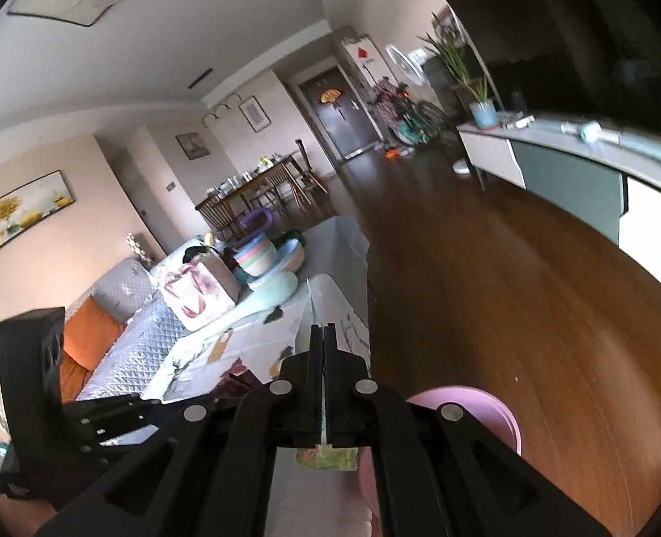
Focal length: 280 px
Estimate, in the real 3D scene, the distance from the point at 376,254 to the point at 378,277. Answer: About 0.25 m.
Which lies at a shorter distance from the camera: the point at 376,254 or the point at 399,162? Answer: The point at 376,254.
what is distance of the point at 256,133 to the camera Answer: About 4.37 m.
Let me know whether the point at 127,292 is farther from the camera than 3.2 m. Answer: Nope.
What is the depth value of the point at 501,186? Answer: About 1.39 m.
The point at 378,277 is how far from the camera? Answer: About 1.36 m.
